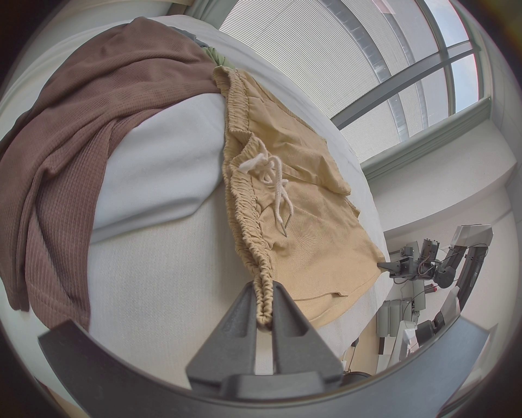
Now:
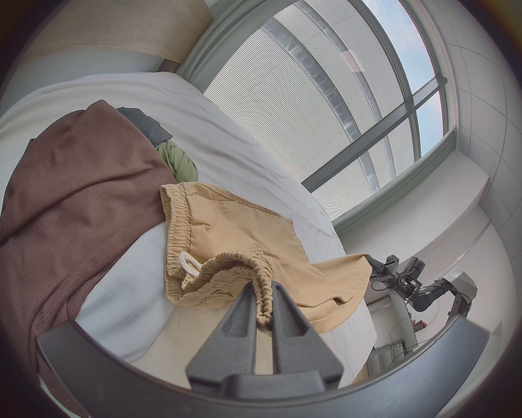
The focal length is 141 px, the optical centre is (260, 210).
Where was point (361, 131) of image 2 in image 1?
[392, 73]
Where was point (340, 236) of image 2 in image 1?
[368, 180]
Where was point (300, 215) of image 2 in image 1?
[331, 143]
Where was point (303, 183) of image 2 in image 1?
[330, 119]
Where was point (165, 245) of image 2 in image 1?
[225, 108]
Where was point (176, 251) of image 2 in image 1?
[237, 112]
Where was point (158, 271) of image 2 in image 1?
[219, 127]
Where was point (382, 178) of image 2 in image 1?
[413, 126]
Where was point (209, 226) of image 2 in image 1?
[262, 102]
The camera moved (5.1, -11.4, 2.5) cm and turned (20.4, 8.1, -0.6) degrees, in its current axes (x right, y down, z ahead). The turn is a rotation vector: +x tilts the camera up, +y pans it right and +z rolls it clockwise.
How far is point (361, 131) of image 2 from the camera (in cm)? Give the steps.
In image 1: (392, 73)
Lens distortion: too large to triangulate
Depth ≈ 111.5 cm
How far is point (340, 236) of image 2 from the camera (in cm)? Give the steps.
In image 1: (368, 180)
Lens distortion: too large to triangulate
Depth ≈ 195.1 cm
